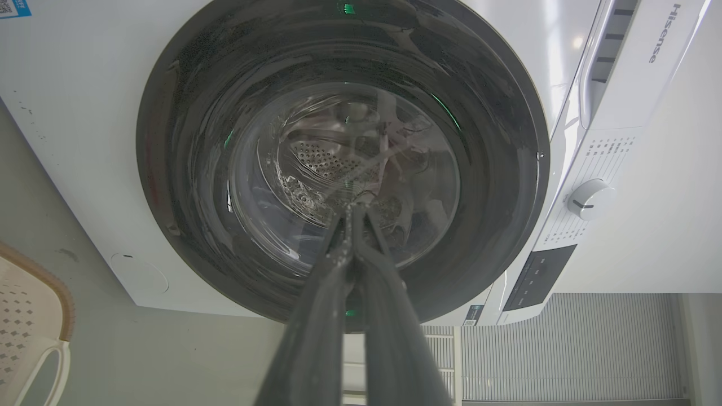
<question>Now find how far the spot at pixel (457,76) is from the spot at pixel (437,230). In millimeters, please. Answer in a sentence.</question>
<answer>In the real scene, the spot at pixel (437,230) and the spot at pixel (457,76) are separated by 209 mm, point to point.</answer>
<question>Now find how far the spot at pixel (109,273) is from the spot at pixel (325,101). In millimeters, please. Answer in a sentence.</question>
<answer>In the real scene, the spot at pixel (325,101) and the spot at pixel (109,273) are separated by 562 mm, point to point.</answer>
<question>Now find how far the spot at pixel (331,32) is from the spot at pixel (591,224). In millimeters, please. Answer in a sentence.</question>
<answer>In the real scene, the spot at pixel (591,224) and the spot at pixel (331,32) are separated by 458 mm, point to point.</answer>
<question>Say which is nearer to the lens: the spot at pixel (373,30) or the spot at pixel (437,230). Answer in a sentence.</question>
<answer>In this photo, of the spot at pixel (373,30) and the spot at pixel (437,230), the one closer to the camera is the spot at pixel (373,30).</answer>
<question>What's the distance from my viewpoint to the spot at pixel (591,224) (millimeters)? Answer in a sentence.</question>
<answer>The z-distance from the camera to the spot at pixel (591,224) is 414 mm.</answer>
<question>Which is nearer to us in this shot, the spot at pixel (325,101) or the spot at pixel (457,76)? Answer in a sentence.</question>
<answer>Looking at the spot at pixel (325,101) and the spot at pixel (457,76), what sits nearer the lens is the spot at pixel (457,76).</answer>
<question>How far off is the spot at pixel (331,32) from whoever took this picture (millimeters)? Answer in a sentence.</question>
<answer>The z-distance from the camera to the spot at pixel (331,32) is 252 mm.</answer>
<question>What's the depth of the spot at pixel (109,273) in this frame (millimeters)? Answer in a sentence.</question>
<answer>Seen from the camera, the spot at pixel (109,273) lies at a depth of 519 mm.</answer>
